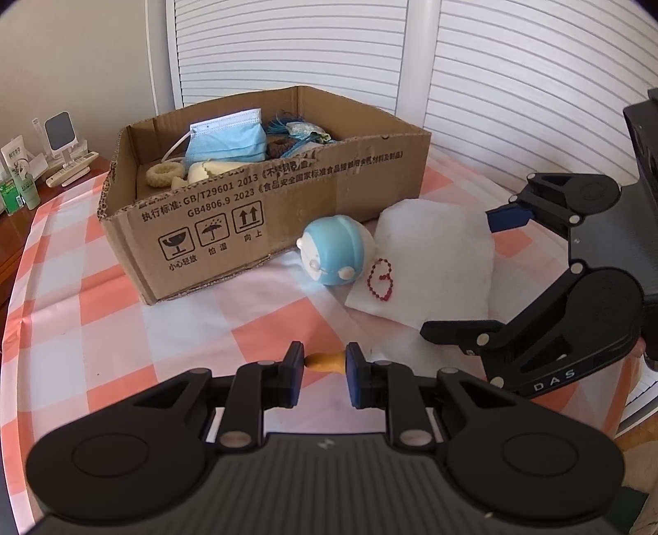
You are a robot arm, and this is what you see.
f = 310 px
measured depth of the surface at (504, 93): 33.0 cm.
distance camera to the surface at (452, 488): 4.3 cm.
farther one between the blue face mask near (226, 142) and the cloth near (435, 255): The blue face mask.
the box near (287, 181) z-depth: 18.8 cm.
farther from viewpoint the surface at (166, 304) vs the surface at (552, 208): The surface at (166, 304).
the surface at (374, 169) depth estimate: 22.0 cm.
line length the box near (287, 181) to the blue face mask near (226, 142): 14.8 cm.
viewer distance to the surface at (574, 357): 9.1 cm.
